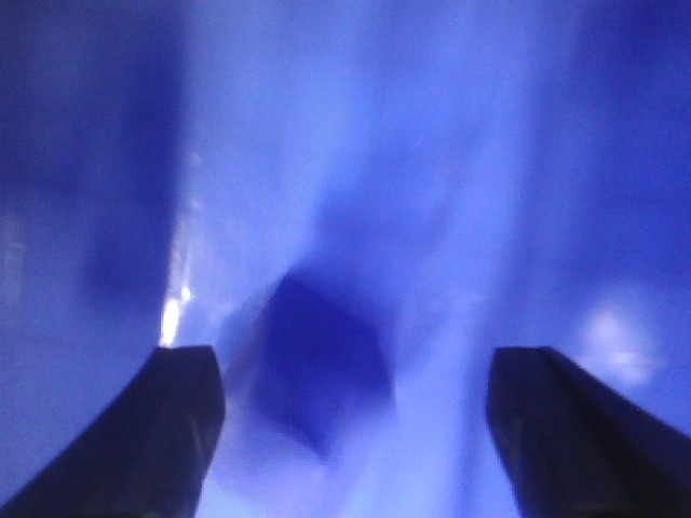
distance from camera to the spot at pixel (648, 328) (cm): 22
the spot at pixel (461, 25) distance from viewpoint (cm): 20
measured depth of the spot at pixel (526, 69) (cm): 20
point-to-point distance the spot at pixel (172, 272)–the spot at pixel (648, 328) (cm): 20
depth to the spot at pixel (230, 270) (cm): 21
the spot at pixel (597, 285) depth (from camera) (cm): 22
